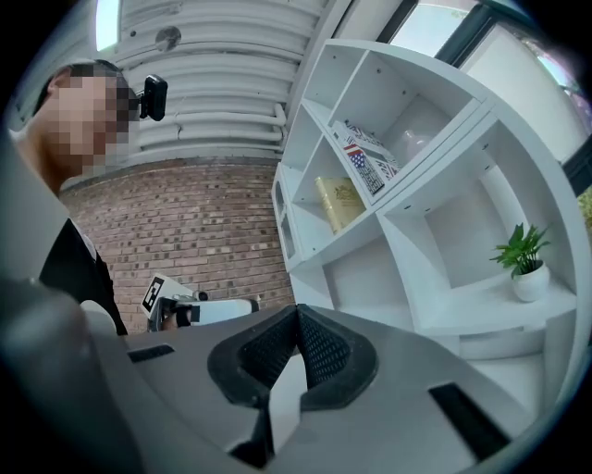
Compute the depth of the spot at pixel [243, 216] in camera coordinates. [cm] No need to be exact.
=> Depth: 107 cm.
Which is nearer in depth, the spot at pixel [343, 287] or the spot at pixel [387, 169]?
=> Should be the spot at pixel [387, 169].
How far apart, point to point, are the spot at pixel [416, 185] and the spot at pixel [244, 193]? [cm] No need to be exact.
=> 121 cm
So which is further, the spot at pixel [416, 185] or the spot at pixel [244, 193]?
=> Farther: the spot at pixel [244, 193]
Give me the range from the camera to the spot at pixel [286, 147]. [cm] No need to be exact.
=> I'd say 73 cm.
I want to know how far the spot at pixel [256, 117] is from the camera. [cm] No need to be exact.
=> The spot at pixel [256, 117] sits about 97 cm away.
